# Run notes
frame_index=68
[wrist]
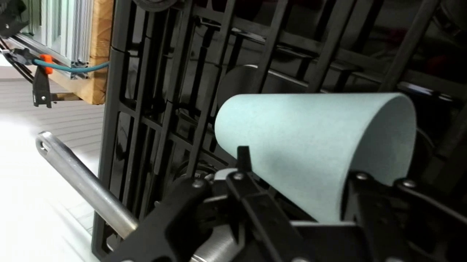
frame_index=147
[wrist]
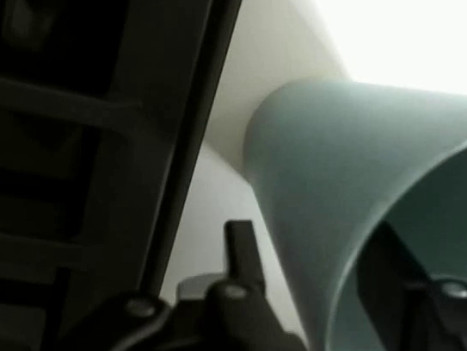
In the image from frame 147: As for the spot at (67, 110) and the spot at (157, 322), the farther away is the spot at (67, 110).
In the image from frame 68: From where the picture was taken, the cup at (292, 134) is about 161 mm away.
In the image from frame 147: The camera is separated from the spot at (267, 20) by 249 mm.
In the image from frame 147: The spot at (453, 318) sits 117 mm from the camera.
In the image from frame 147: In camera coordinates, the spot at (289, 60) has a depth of 258 mm.
